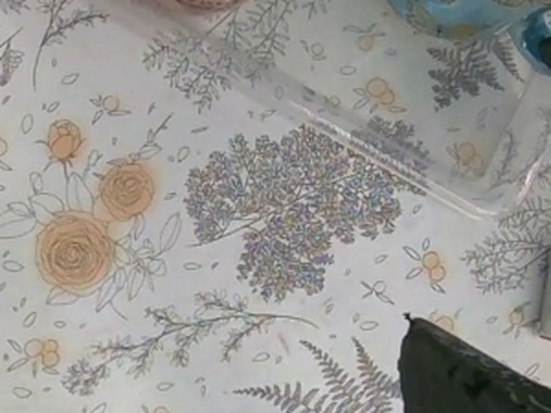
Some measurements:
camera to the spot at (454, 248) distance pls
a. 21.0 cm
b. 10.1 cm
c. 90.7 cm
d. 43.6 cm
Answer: d
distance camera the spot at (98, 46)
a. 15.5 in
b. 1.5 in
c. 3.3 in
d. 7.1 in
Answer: a
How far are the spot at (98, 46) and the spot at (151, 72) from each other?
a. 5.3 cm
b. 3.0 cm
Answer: b
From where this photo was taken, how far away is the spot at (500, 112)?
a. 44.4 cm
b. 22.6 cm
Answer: a
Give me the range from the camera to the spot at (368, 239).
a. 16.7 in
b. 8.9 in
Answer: a
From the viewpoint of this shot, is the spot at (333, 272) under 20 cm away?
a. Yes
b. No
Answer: b
